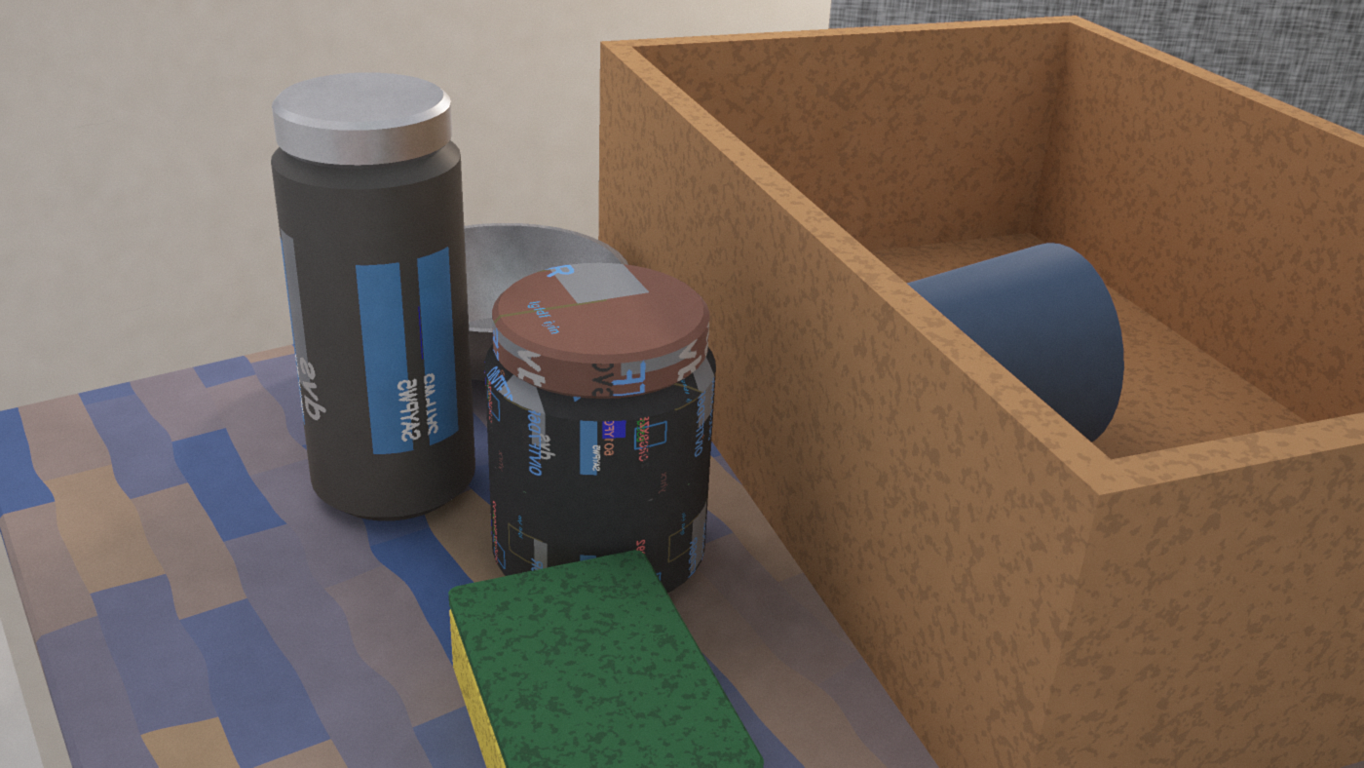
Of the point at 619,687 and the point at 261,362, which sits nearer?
the point at 619,687

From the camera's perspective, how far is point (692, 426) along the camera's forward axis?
39.8 centimetres

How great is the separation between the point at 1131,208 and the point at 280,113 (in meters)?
0.420

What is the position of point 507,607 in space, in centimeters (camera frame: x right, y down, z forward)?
(-5.1, 6.6, 37.5)

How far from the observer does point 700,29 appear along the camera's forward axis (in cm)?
104.9

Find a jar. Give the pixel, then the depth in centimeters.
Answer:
(376, 289), 41.0 centimeters

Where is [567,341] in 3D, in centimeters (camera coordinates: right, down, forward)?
(-3.4, -1.3, 38.0)

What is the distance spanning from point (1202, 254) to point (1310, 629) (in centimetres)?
29.3

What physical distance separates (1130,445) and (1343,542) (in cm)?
20.2

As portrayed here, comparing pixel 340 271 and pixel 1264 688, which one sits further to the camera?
pixel 340 271

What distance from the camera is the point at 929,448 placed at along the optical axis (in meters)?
0.349

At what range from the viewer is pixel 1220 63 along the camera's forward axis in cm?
278.1

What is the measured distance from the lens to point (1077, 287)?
0.472m

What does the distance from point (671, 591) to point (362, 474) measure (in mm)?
116

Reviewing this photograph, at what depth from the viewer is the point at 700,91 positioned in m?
0.604

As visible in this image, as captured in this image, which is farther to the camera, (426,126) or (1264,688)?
(426,126)

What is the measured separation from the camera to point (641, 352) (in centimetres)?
37.6

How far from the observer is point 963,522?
13.28 inches
